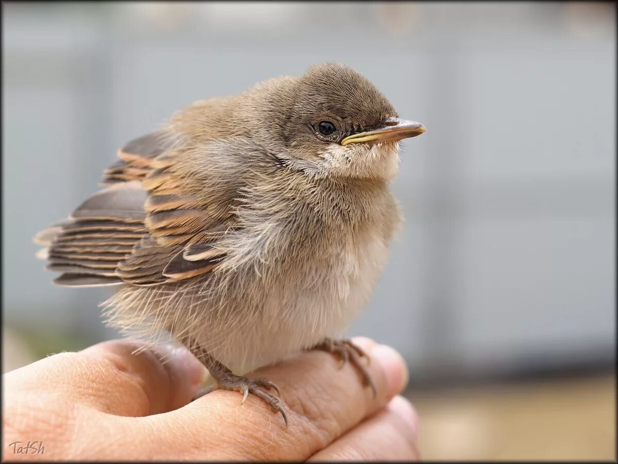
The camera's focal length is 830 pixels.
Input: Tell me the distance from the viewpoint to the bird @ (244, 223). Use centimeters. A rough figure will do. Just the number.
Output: 15
